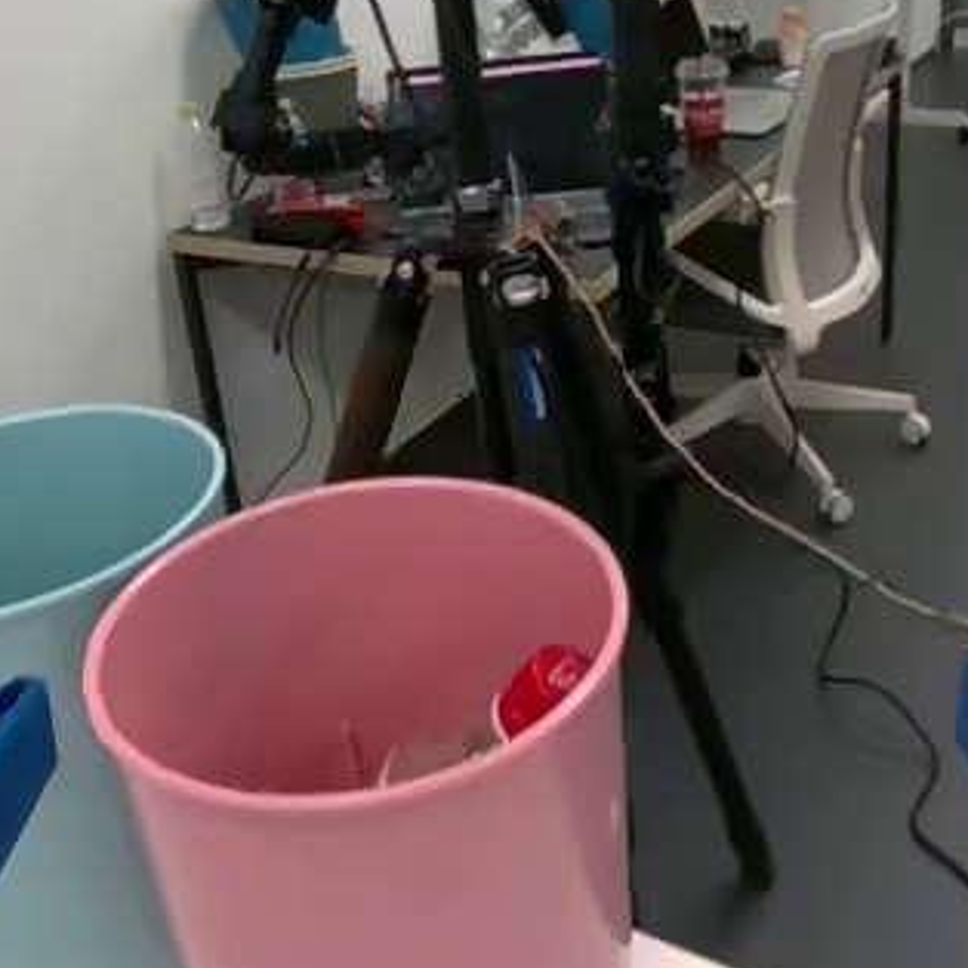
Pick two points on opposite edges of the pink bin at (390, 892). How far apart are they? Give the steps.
Real size ≈ 14.1 cm
Edge pixels: (164, 895), (626, 889)
Apparent size = √((626 - 164)² + (895 - 889)²) = 462 px
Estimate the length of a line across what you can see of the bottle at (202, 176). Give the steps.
Real size ≈ 21.6 cm
Edge pixels: (190, 102), (211, 229)
Apparent size = √((211 - 190)² + (229 - 102)²) = 129 px
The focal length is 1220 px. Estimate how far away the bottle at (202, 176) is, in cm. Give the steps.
Distance = focal length × real size / apparent size = 1220 × 21.6 / 129 = 204.3 cm
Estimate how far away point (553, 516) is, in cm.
41.5
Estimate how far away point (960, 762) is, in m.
1.713
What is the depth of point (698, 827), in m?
1.641
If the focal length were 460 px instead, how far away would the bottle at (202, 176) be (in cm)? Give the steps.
Distance = focal length × real size / apparent size = 460 × 21.6 / 129 = 77.0 cm
